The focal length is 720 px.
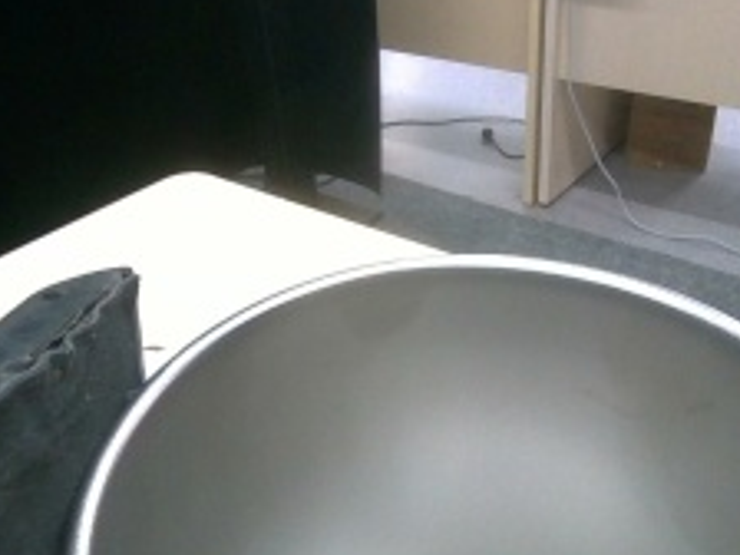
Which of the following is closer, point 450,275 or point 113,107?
point 450,275

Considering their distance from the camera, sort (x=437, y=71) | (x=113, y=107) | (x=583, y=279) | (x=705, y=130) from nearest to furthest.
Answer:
(x=583, y=279), (x=113, y=107), (x=705, y=130), (x=437, y=71)

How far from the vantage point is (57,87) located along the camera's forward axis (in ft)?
3.557

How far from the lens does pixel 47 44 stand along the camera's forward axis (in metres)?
1.051

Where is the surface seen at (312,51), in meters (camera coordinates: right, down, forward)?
(-0.113, -0.446, 1.400)

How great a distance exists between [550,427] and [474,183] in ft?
6.003

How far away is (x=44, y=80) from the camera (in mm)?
1064

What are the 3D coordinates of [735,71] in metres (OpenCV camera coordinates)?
(0.696, -0.394, 1.326)

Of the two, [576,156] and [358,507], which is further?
[576,156]

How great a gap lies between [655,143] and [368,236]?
161.8cm

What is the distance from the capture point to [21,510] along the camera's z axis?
0.068 meters

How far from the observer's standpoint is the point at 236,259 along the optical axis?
1.505 ft

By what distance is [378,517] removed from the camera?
0.103 metres

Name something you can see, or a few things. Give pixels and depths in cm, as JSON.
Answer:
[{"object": "steel cup", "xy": [503, 460], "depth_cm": 10.4}]

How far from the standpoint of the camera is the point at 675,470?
3.70 inches

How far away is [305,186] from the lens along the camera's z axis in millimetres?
1590

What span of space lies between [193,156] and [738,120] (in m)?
1.641

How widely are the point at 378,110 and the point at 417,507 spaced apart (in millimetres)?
1409
